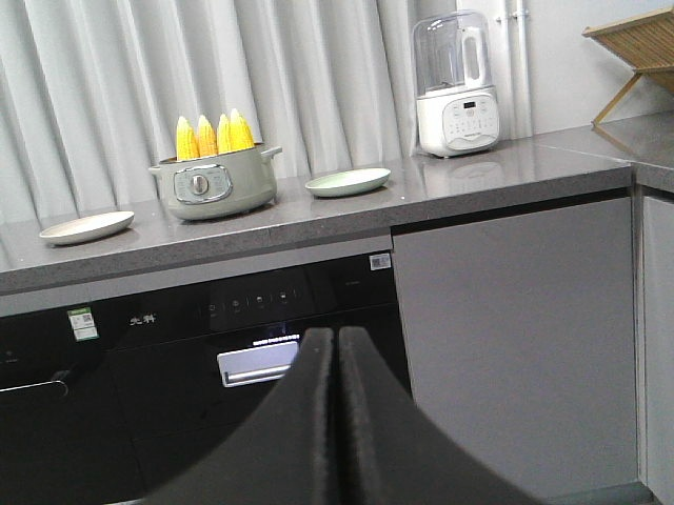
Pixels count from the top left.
[request] In photo terms, if a rope tied to the pot located at x=221, y=184 is pulled rightwards, does the pot located at x=221, y=184 move toward the centre or away from the centre? Answer in JSON.
[reply] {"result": "toward the centre"}
[request] The white blender would linger in the frame longest under a pan in which direction, right or left? Answer in JSON.
[reply] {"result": "right"}
